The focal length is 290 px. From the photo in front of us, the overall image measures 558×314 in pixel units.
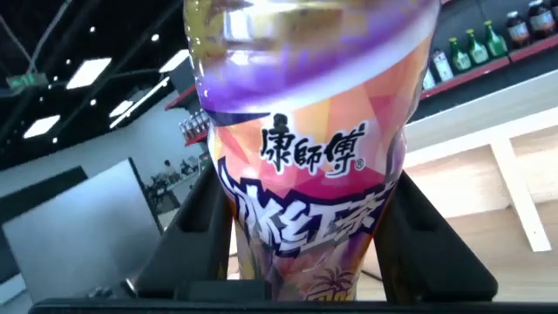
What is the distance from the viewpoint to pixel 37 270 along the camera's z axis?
912mm

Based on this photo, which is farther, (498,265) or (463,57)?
(463,57)

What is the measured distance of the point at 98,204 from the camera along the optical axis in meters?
0.78

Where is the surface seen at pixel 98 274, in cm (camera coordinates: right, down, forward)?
(-51.8, 34.5, 81.9)

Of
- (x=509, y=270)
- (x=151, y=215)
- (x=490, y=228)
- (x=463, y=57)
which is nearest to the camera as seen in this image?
(x=509, y=270)

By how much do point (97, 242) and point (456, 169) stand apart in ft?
2.98

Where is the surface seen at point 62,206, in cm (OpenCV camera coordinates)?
(-62.6, 14.7, 82.1)

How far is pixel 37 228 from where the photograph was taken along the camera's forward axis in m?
0.87

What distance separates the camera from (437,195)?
0.51 metres

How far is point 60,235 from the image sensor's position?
33.33 inches

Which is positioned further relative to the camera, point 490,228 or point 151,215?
point 151,215

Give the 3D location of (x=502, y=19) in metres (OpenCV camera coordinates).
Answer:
(1.239, -0.749, 1.545)

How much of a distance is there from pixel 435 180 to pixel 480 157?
3.10 inches

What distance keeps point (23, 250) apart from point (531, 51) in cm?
231.7

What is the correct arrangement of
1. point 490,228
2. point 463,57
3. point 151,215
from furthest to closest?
point 463,57
point 151,215
point 490,228

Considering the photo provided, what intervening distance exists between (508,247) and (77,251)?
3.391ft

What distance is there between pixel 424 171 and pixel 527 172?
0.14m

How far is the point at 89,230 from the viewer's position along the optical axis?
2.657ft

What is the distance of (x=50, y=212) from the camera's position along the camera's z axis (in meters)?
0.84

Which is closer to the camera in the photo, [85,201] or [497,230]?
[497,230]

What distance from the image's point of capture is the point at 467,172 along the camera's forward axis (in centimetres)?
46.3

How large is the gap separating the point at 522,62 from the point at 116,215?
198.1cm

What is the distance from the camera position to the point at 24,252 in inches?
36.16
